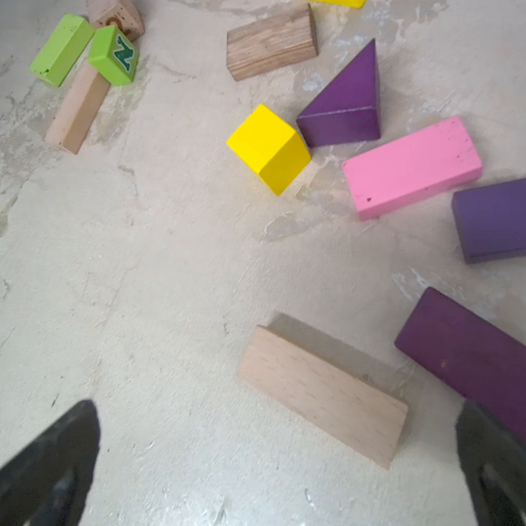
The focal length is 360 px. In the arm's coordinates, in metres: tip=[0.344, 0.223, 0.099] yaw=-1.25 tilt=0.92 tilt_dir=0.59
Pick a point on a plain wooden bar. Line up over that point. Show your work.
Plain wooden bar: at (336, 400)
Where the gripper would land: (336, 415)
Gap right in the picture ≈ 0.001 m
Gap up in the picture ≈ 0.005 m
Picture right, in the arm's axes = (cos(yaw), sin(yaw)) = (cos(-1.25), sin(-1.25)) = (0.315, -0.949)
Picture up, in the arm's axes = (-sin(yaw), cos(yaw)) = (0.949, 0.315)
Move = gap right * picture right + gap up * picture up = 0.001 * (0.315, -0.949) + 0.005 * (0.949, 0.315) = (0.005, 0.001) m
New position = tip + move = (0.344, 0.223) + (0.005, 0.001) = (0.349, 0.224) m
Length of the move = sqrt(0.005^2 + 0.001^2) = 0.005 m
Lined up to begin with (within 0.02 m)? 0.005 < 0.02, so yes
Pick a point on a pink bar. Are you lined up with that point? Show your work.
Pink bar: at (419, 166)
Where the gripper would land: (336, 415)
Gap right in the picture ≈ 0.049 m
Gap up in the picture ≈ 0.104 m
Picture right, in the arm's axes = (cos(yaw), sin(yaw)) = (cos(-1.25), sin(-1.25)) = (0.315, -0.949)
Picture up, in the arm's axes = (-sin(yaw), cos(yaw)) = (0.949, 0.315)
Move = gap right * picture right + gap up * picture up = 0.049 * (0.315, -0.949) + 0.104 * (0.949, 0.315) = (0.114, -0.014) m
New position = tip + move = (0.344, 0.223) + (0.114, -0.014) = (0.458, 0.209) m
Length of the move = sqrt(0.114^2 + (-0.014)^2) = 0.115 m
Lined up (within 0.02 m)? 0.115 >= 0.02, so no
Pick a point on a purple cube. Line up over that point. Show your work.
Purple cube: at (498, 220)
Where the gripper would land: (336, 415)
Gap right in the picture ≈ 0.077 m
Gap up in the picture ≈ 0.073 m
Picture right, in the arm's axes = (cos(yaw), sin(yaw)) = (cos(-1.25), sin(-1.25)) = (0.315, -0.949)
Picture up, in the arm's axes = (-sin(yaw), cos(yaw)) = (0.949, 0.315)
Move = gap right * picture right + gap up * picture up = 0.077 * (0.315, -0.949) + 0.073 * (0.949, 0.315) = (0.094, -0.050) m
New position = tip + move = (0.344, 0.223) + (0.094, -0.050) = (0.438, 0.173) m
Length of the move = sqrt(0.094^2 + (-0.050)^2) = 0.106 m
Lined up to begin with (within 0.02 m)? 0.106 >= 0.02, so no
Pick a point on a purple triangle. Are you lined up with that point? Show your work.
Purple triangle: at (340, 117)
Where the gripper would land: (336, 415)
Gap right in the picture ≈ 0.013 m
Gap up in the picture ≈ 0.133 m
Picture right, in the arm's axes = (cos(yaw), sin(yaw)) = (cos(-1.25), sin(-1.25)) = (0.315, -0.949)
Picture up, in the arm's axes = (-sin(yaw), cos(yaw)) = (0.949, 0.315)
Move = gap right * picture right + gap up * picture up = 0.013 * (0.315, -0.949) + 0.133 * (0.949, 0.315) = (0.130, 0.030) m
New position = tip + move = (0.344, 0.223) + (0.130, 0.030) = (0.474, 0.253) m
Length of the move = sqrt(0.130^2 + 0.030^2) = 0.133 m
Lined up (within 0.02 m)? 0.133 >= 0.02, so no
